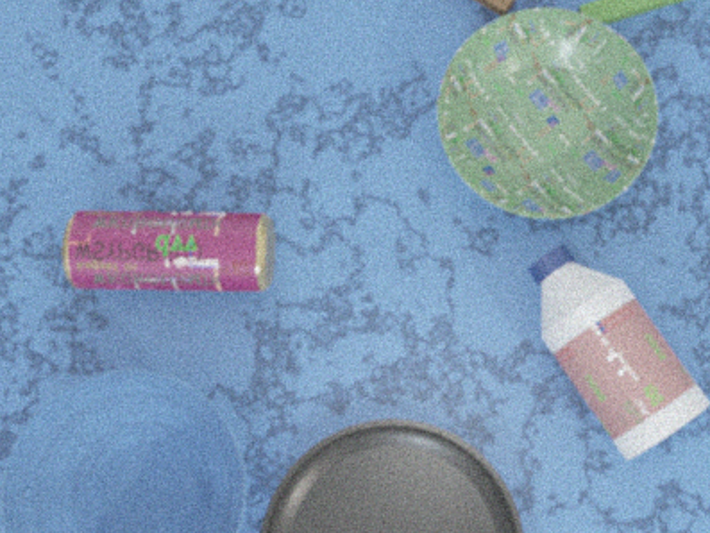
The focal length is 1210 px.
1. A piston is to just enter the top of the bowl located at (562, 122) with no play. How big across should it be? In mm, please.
147
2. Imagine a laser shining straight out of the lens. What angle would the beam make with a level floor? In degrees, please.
79
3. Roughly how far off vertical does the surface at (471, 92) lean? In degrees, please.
47
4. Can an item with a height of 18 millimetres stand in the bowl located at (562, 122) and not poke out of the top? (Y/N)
Y.
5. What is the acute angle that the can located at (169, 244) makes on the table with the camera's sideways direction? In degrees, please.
2
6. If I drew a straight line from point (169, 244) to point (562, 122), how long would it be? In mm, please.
284
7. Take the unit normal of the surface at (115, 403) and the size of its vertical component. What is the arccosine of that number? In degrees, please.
53
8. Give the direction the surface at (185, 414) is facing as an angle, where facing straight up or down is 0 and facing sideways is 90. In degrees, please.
53
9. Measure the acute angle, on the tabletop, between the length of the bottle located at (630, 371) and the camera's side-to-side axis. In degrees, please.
57
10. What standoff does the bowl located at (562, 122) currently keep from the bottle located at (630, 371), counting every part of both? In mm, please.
17
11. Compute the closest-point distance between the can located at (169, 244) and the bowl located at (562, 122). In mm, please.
126
